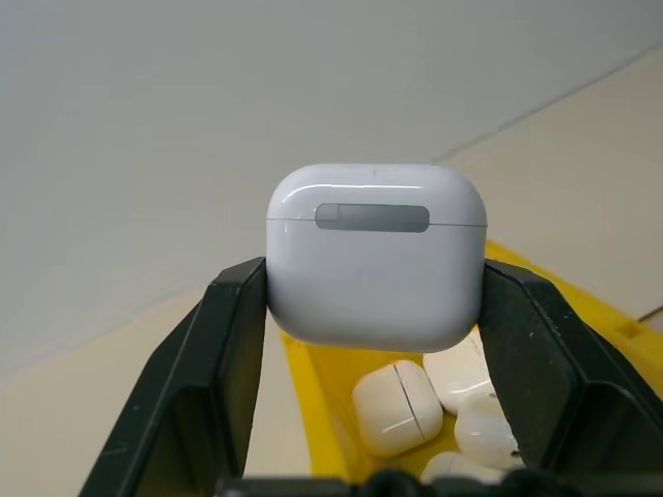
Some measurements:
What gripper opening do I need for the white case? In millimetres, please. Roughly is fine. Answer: 48 millimetres
